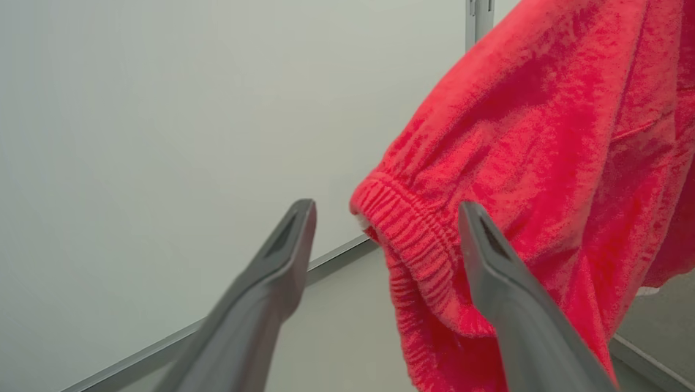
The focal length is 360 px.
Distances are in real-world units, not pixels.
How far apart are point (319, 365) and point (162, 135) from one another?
17.83 inches

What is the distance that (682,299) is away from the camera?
361mm

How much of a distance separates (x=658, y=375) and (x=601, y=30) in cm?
52.8

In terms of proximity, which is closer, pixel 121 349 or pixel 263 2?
pixel 263 2

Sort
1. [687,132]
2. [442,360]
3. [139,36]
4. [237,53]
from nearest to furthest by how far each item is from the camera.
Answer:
1. [442,360]
2. [687,132]
3. [139,36]
4. [237,53]

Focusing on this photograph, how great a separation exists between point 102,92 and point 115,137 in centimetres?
5.9

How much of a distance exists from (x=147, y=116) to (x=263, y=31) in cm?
19.9

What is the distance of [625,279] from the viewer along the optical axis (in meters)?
0.181

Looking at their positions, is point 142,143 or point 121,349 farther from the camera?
point 121,349

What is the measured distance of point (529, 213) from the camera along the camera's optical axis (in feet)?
0.461

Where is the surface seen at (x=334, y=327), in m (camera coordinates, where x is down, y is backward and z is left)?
(0.254, -0.692, 0.023)

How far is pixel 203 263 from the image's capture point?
62.8cm

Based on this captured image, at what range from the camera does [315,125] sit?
62.2cm

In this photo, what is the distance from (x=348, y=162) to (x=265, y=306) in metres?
0.622

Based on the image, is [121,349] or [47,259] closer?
[47,259]

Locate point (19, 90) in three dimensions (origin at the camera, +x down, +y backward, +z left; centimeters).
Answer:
(-12.0, -41.3, 37.3)

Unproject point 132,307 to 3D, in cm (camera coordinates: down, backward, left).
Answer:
(18.0, -59.6, 34.8)

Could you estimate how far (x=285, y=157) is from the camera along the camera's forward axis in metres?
0.620

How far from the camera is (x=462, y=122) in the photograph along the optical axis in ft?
0.409

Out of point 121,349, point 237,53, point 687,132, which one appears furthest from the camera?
point 121,349

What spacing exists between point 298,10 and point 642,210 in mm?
506

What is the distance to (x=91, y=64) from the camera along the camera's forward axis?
17.19 inches

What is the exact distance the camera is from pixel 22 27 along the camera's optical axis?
1.278 ft
